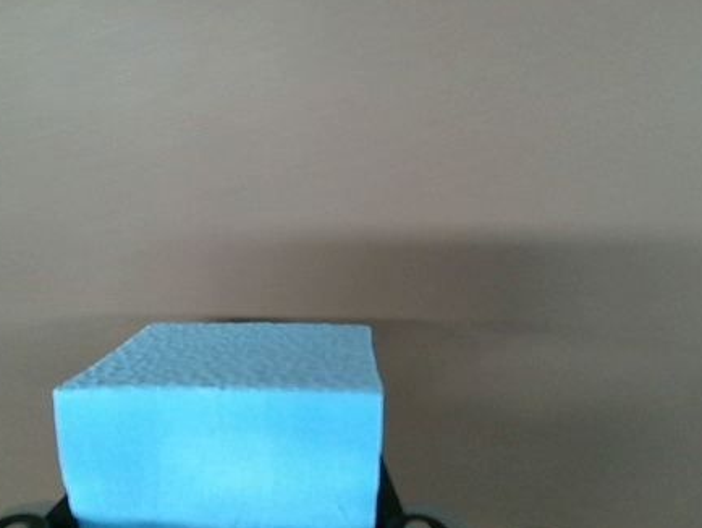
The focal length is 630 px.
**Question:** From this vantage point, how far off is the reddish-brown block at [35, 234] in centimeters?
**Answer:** can't see any reddish-brown block

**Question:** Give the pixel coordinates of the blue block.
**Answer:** [222, 457]

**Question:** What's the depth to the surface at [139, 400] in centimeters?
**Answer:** 10.4

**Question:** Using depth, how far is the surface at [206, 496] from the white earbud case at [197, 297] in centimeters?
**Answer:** not in frame

